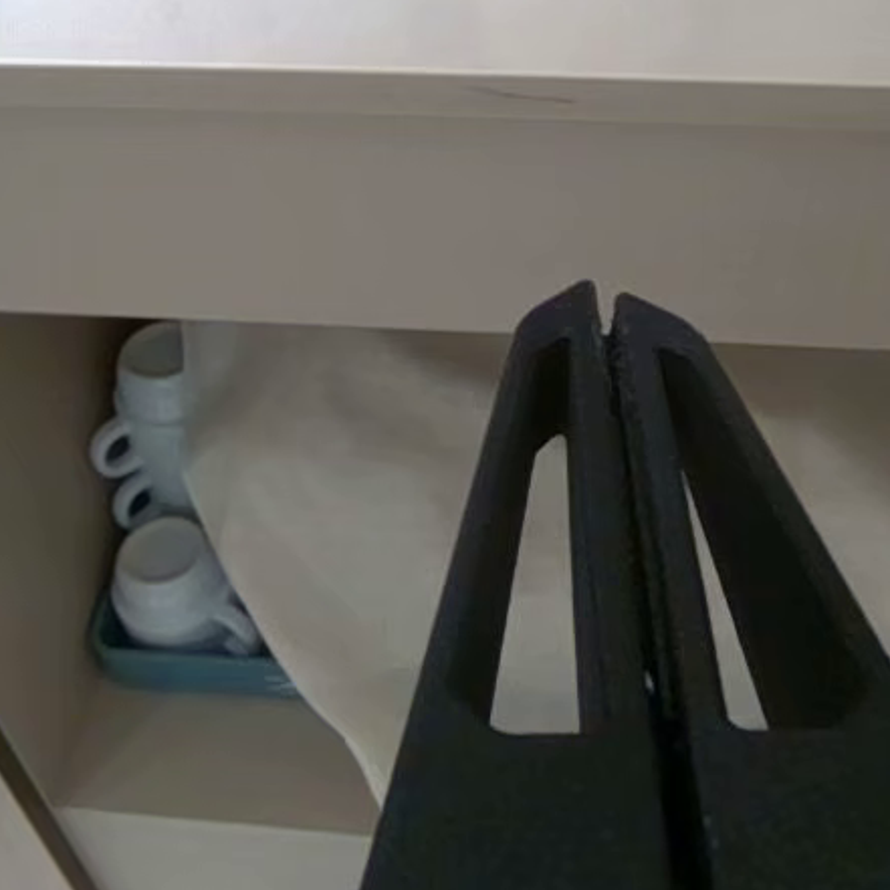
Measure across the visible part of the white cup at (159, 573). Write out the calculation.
Physical size: about 7.8 cm
Edge pixels: (136, 531), (200, 647)
Size in pixels = sqrt((200 - 136)^2 + (647 - 531)^2) = 132 px
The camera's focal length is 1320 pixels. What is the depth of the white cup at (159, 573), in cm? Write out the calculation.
Depth = focal length * physical size / size in pixels = 1320 * 7.8 / 132 = 78.0 cm
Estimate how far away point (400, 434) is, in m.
0.70
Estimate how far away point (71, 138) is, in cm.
40.2
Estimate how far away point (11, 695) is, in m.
0.69
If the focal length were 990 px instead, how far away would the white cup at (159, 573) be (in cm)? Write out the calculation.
Depth = focal length * physical size / size in pixels = 990 * 7.8 / 132 = 58.5 cm
